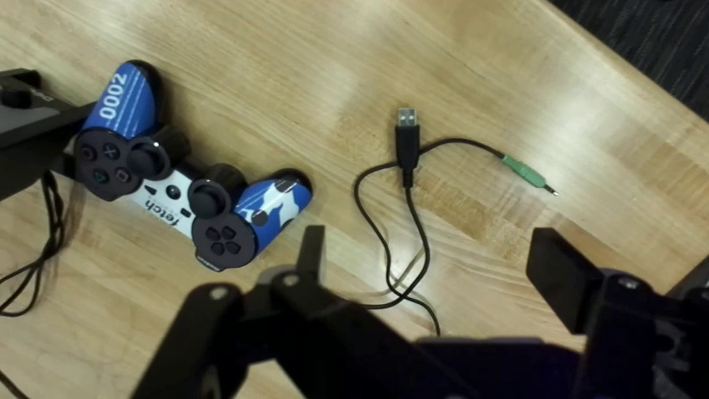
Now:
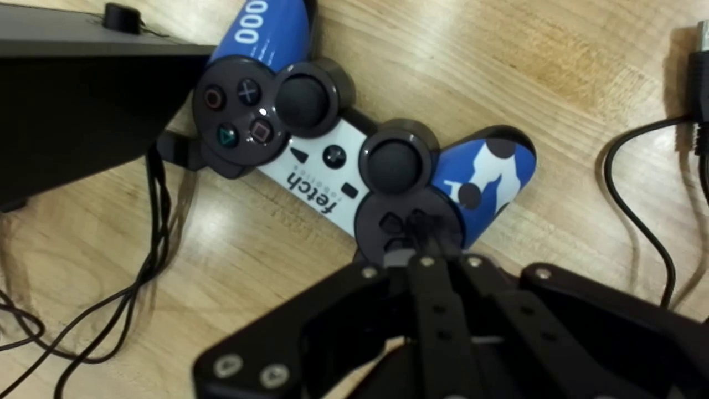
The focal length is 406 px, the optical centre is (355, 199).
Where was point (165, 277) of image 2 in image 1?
[65, 253]
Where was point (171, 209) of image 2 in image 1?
[64, 207]
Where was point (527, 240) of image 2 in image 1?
hidden
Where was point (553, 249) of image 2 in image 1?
[331, 240]
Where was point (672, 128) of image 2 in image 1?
[393, 168]
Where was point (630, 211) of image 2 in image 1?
[371, 217]
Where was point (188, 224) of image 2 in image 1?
[79, 217]
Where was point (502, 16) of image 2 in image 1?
[289, 92]
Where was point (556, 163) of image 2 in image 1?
[329, 186]
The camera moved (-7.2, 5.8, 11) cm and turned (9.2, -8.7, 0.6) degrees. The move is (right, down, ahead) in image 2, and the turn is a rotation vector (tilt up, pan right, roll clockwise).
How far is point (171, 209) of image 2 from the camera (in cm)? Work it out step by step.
Match in image 1: (64, 207)
Lens distortion: small
Corrected for the turn = (64, 207) rotated by (-9.2, 8.7, -0.6) degrees = (146, 272)
Parallax in y = 272 - 209 = 63 px
Pixels from centre = 272 - 199 = 73 px
Depth = (focal length × move down - pixels from centre × move ahead) / parallax = (406 × 5.8 - 73 × 11) / 63 = (2354.8 - 803) / 63 = 1551.8 / 63 = 24.6 cm
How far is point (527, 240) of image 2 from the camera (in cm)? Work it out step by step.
Match in image 1: hidden, so can't triangulate
Depth by eye ≈ 21.2 cm
